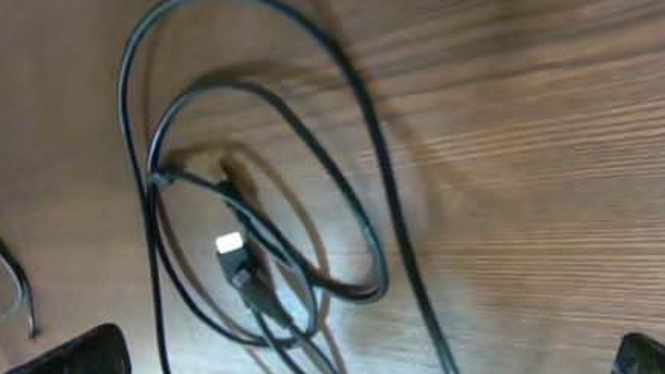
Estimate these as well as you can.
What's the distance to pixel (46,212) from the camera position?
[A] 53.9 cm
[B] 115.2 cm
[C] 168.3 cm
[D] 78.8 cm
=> [A] 53.9 cm
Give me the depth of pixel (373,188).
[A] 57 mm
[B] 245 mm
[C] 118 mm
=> [B] 245 mm
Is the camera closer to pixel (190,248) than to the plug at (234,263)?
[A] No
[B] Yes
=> [A] No
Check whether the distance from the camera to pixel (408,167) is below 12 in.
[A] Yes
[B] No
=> [A] Yes
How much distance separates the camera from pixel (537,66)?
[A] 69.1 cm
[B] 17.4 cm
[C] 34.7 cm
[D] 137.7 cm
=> [B] 17.4 cm
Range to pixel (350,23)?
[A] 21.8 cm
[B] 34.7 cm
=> [A] 21.8 cm
